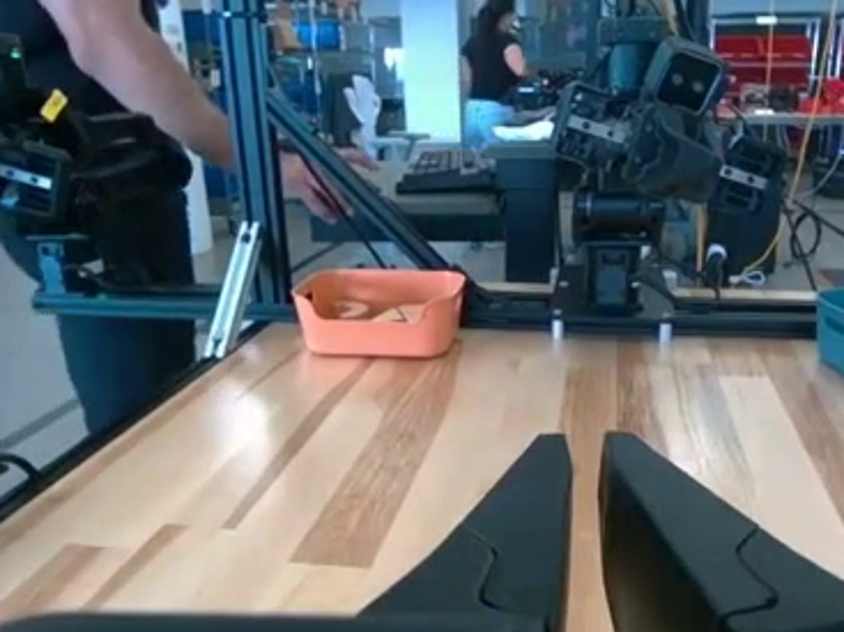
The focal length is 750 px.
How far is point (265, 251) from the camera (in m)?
0.775
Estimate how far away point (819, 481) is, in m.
0.482
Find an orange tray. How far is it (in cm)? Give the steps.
Position in the image: (357, 309)
Opposite edges: (297, 313), (458, 313)
Span in the image = 458 − 297 = 161 px
True span ≈ 14.8 cm
Depth = focal length × true span ÷ span in the image = 750 × 14.8 ÷ 161 = 68.9 cm
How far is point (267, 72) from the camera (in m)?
0.727
